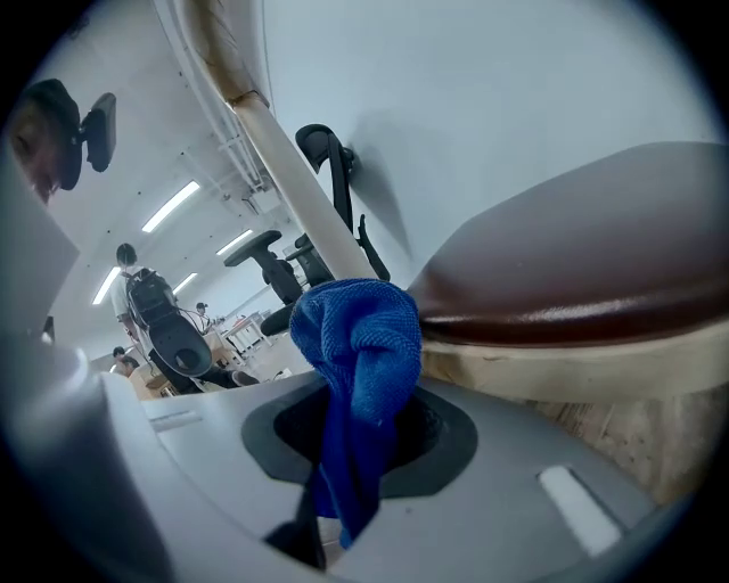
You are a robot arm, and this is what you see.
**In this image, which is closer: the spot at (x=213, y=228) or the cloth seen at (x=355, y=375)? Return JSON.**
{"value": "cloth seen at (x=355, y=375)"}

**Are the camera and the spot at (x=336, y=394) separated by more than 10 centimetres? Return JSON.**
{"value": false}

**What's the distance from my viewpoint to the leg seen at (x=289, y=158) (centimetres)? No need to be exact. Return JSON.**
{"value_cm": 11}

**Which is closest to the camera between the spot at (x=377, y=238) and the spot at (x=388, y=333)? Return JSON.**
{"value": "spot at (x=388, y=333)"}

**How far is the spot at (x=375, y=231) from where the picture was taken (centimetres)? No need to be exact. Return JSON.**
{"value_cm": 110}

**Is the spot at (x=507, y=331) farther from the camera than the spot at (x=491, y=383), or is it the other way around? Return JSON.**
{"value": "spot at (x=491, y=383)"}

